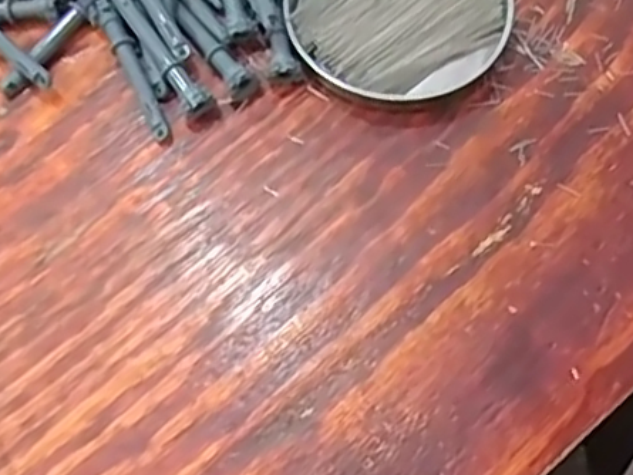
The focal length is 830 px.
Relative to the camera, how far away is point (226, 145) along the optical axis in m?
0.479

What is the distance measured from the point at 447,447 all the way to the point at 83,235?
0.732 ft

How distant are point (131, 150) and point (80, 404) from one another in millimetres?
143

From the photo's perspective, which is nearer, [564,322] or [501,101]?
[564,322]

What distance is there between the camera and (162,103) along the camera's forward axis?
1.613 feet

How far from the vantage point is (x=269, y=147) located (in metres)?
0.475

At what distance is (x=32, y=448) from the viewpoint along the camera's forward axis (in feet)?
1.378

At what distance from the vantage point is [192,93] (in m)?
0.470

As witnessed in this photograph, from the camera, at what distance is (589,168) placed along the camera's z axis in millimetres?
457

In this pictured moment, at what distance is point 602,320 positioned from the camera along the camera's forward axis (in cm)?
42.5

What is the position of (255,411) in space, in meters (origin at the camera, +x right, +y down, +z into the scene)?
(-0.030, 0.086, 0.420)

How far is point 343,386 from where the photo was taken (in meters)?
0.421

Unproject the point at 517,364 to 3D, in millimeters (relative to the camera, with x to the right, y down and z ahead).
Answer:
(102, 65, 421)

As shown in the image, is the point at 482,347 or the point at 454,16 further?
the point at 454,16

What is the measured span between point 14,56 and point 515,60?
29.3cm

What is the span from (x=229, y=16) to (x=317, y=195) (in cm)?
12.4

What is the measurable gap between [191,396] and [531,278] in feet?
0.607

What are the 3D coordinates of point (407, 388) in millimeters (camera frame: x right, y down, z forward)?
(45, 75, 415)

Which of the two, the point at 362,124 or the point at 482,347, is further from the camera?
the point at 362,124

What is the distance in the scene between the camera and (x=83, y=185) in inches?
18.59

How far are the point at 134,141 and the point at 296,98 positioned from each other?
0.096 meters
